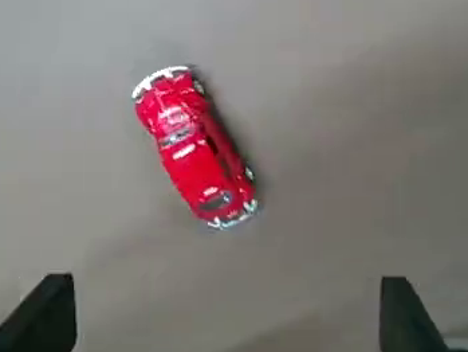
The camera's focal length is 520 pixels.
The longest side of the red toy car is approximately 116 millimeters.
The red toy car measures 45 millimeters across.
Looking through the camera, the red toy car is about 338 millimeters away.
